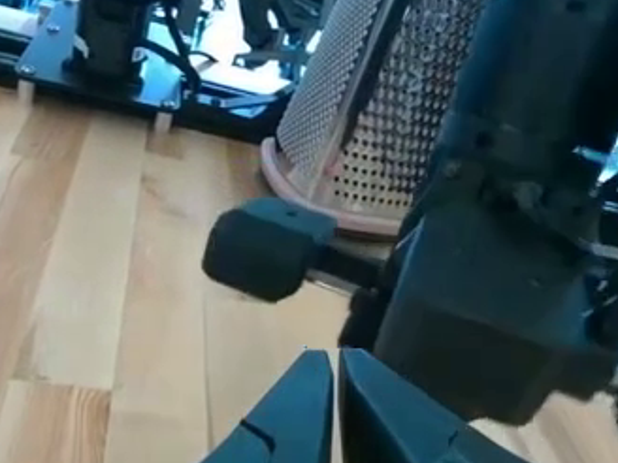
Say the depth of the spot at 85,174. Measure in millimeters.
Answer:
411 millimeters
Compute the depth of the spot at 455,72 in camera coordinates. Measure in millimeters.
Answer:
424 millimeters
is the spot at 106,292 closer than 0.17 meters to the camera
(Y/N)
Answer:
N
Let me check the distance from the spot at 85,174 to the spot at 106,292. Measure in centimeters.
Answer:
12.3 centimeters
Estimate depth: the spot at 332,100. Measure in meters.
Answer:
0.418 meters
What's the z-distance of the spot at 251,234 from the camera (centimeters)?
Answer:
22.4 centimeters
